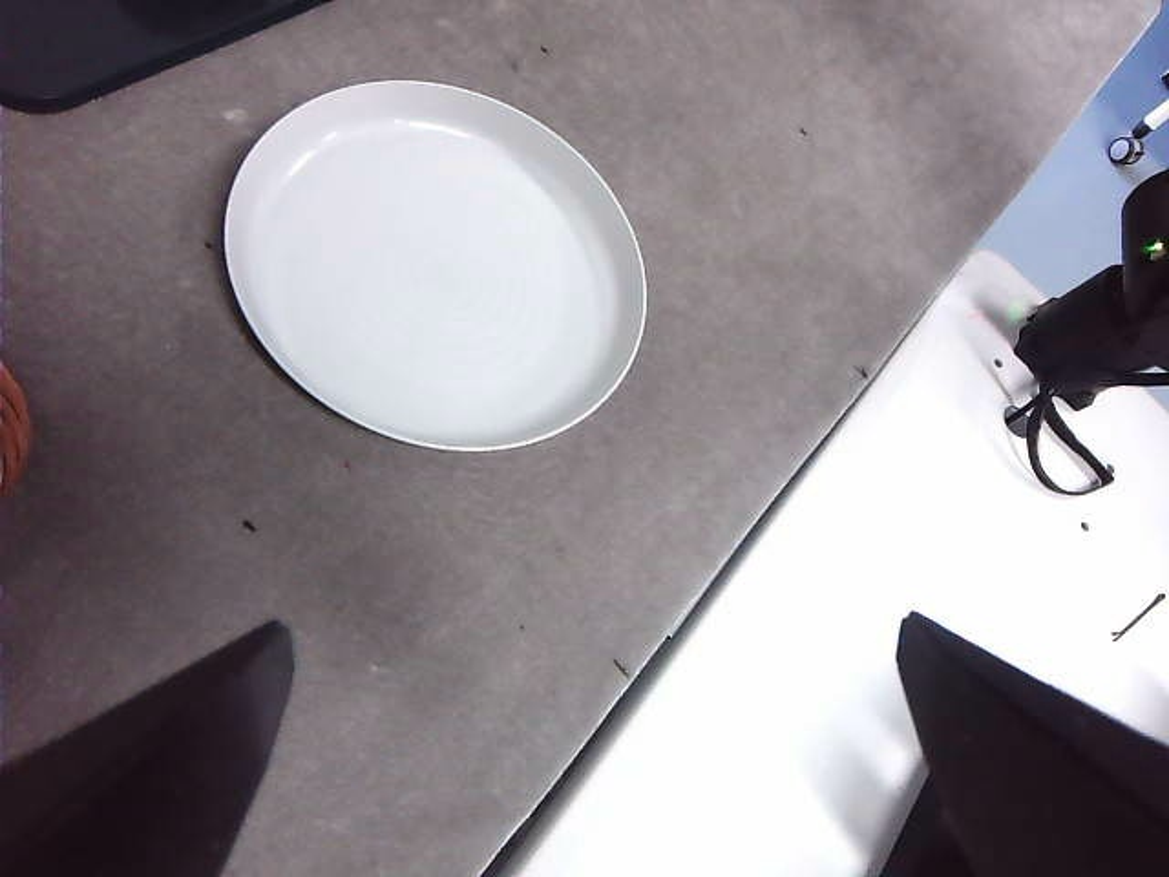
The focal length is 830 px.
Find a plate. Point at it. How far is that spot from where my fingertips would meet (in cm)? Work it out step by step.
Where the fingertips would meet: at (604, 638), depth ≈ 12.3 cm
Plate: at (435, 265), depth ≈ 38.1 cm
Ahead = object depth − fingertip depth = 38.1 − 12.3 = 25.8 cm
Right of the fingertips ≈ -7.6 cm
Down from the fingertips ≈ -10.9 cm
Distance = √(ahead² + right² + down²) = √(25.8² + (-7.6)² + (-10.9)²) = 29.0 cm
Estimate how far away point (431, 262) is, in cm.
38.1
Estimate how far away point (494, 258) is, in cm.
39.4
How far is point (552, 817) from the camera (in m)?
0.32
